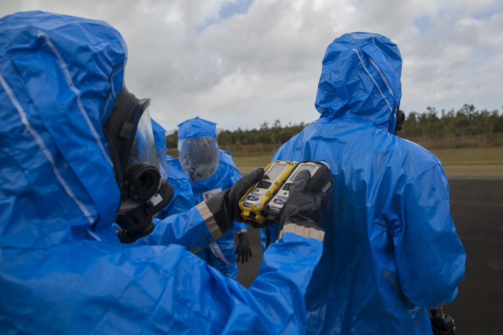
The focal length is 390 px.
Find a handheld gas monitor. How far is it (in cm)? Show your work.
Position in the image: (313, 187)
Edge pixels: (265, 213), (328, 165)
Apparent size = sqrt((328 - 265)**2 + (213 - 165)**2) = 79 px
Actual size ~ 16.4 cm
Distance from the camera = focal length * actual size / apparent size = 390 * 16.4 / 79 = 81.0 cm
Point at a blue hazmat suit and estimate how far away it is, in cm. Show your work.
Position in the image: (210, 185)
Edge pixels: (194, 118), (231, 276)
Apparent size = sqrt((231 - 194)**2 + (276 - 118)**2) = 162 px
Actual size ~ 83.3 cm
Distance from the camera = focal length * actual size / apparent size = 390 * 83.3 / 162 = 200.5 cm
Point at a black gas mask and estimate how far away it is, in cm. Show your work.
Position in the image: (135, 166)
Edge pixels: (124, 86), (142, 235)
Apparent size = sqrt((142 - 124)**2 + (235 - 86)**2) = 150 px
Actual size ~ 27.3 cm
Distance from the camera = focal length * actual size / apparent size = 390 * 27.3 / 150 = 71.0 cm
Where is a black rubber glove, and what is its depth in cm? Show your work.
Position in the image: (231, 201)
Edge pixels: (215, 221), (260, 167)
Apparent size = sqrt((260 - 215)**2 + (221 - 167)**2) = 70 px
Actual size ~ 16.4 cm
Distance from the camera = focal length * actual size / apparent size = 390 * 16.4 / 70 = 91.4 cm
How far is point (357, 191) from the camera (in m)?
0.853
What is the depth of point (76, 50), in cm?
58.5
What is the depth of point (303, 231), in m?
0.729
